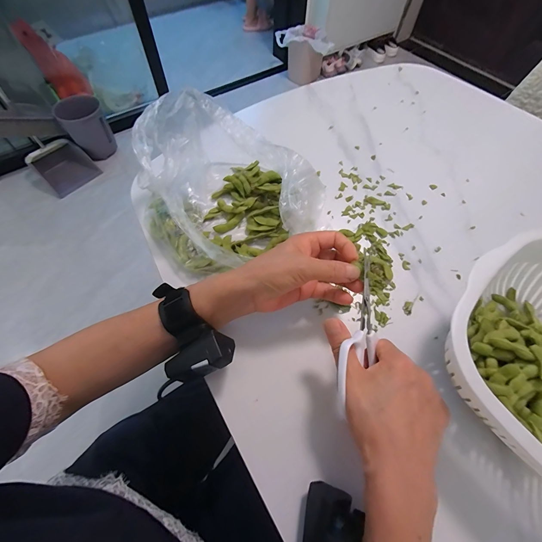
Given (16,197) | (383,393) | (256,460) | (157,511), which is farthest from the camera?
(16,197)

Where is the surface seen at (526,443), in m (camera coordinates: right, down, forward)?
(0.191, 0.129, 0.209)

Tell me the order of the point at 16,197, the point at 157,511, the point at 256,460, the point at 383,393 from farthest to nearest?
the point at 16,197 > the point at 157,511 > the point at 256,460 > the point at 383,393

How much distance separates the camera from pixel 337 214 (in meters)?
0.42

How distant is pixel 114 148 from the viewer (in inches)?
56.84

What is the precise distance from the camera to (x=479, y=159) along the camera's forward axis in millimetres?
490

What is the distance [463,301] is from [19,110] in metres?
1.69

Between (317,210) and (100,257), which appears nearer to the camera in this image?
(317,210)

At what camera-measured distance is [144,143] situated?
0.32m

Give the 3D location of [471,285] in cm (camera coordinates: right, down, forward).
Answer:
(19.2, 1.4, 26.7)

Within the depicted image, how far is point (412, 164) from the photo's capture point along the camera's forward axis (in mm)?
478

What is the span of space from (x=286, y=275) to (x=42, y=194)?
5.274 ft

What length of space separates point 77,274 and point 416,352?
4.288 ft

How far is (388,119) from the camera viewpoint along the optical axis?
535 mm

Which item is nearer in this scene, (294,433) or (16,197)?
(294,433)

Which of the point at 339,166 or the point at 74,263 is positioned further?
the point at 74,263

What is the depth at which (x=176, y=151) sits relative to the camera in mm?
370

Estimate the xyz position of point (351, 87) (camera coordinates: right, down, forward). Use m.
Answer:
(0.166, -0.379, 0.577)

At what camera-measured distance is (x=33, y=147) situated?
138.7 cm

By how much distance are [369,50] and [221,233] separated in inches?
88.97

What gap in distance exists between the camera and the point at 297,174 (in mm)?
340

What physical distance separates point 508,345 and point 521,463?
0.12 meters

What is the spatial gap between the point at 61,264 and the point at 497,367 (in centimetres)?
144.5
